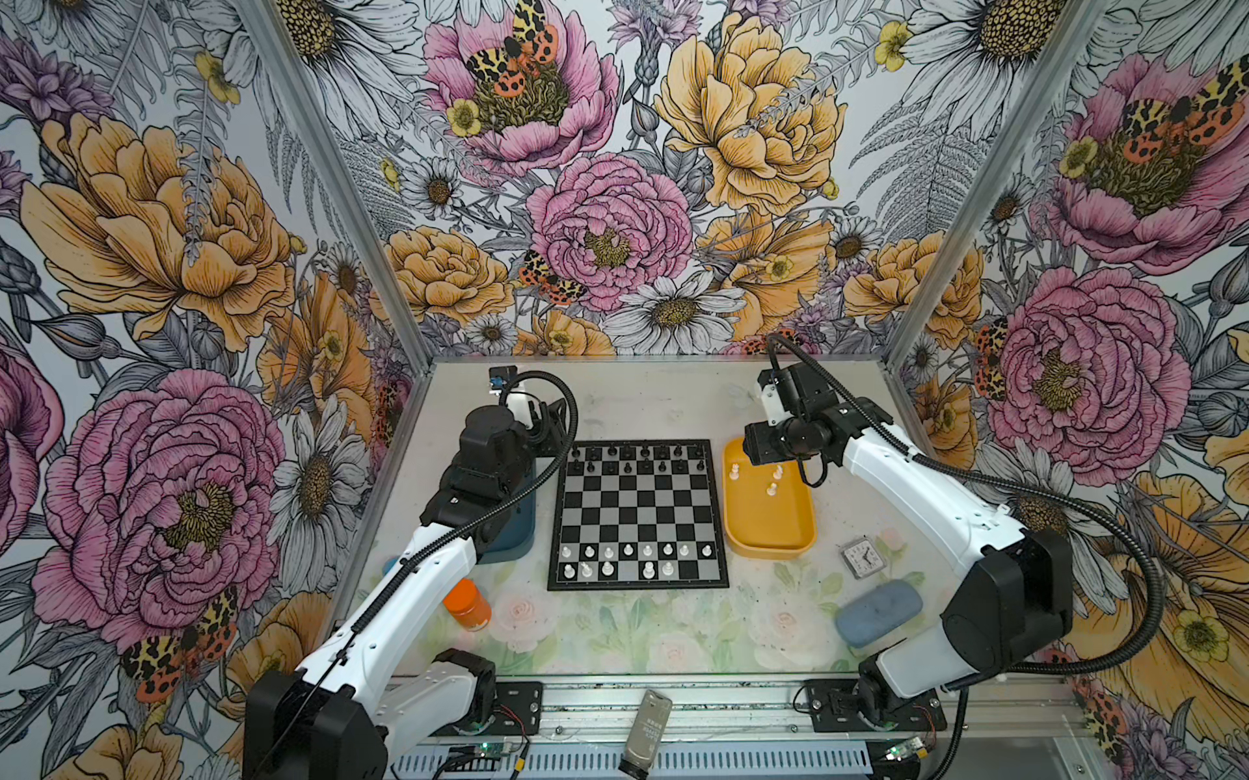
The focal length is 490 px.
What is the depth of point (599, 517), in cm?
94.0
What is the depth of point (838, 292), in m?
1.14
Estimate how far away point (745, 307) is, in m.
1.16
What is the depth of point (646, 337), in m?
1.24
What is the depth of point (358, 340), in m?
1.01
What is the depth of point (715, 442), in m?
1.06
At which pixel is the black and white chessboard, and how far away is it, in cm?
(650, 519), 93.6 cm
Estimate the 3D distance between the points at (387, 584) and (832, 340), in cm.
111.9
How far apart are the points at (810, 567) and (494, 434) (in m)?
0.64
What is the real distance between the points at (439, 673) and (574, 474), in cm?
44.5
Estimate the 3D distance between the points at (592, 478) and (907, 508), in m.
0.59
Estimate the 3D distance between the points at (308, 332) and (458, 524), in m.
0.54
